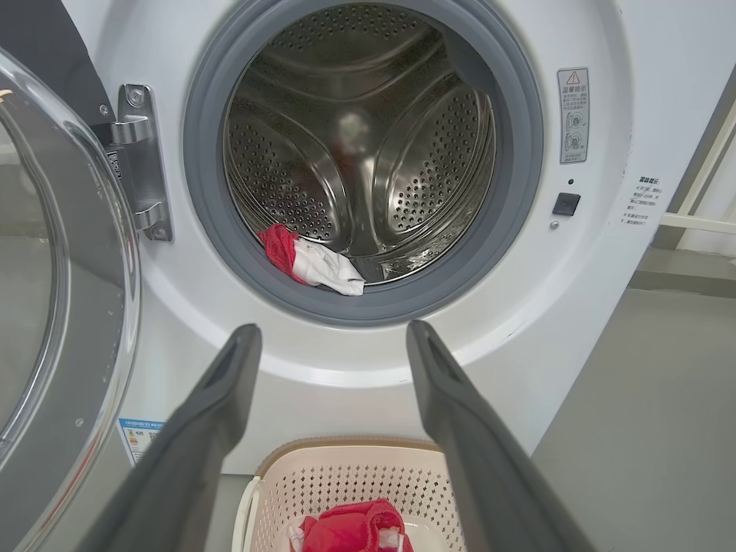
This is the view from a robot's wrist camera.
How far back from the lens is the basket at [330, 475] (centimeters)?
46.7 centimeters
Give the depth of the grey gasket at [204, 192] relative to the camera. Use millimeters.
333 millimeters
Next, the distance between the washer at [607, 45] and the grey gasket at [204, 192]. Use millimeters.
341 millimeters
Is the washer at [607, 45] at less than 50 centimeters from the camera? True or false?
true
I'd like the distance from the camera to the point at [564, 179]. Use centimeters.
34.7 centimeters
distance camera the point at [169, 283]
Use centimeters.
37.6 centimeters
